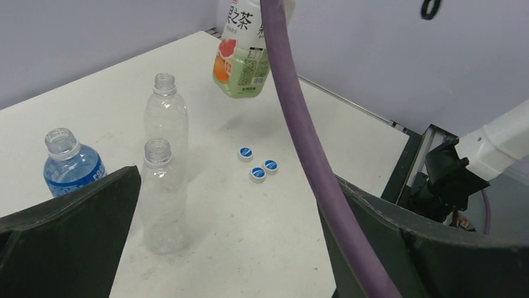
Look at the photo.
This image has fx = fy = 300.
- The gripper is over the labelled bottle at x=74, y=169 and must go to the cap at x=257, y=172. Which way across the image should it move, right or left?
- right
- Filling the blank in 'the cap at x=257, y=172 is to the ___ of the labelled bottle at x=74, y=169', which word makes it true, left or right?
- right
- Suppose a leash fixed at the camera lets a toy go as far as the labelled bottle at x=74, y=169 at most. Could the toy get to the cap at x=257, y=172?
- no
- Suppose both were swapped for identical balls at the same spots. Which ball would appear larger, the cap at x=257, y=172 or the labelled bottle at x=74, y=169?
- the labelled bottle
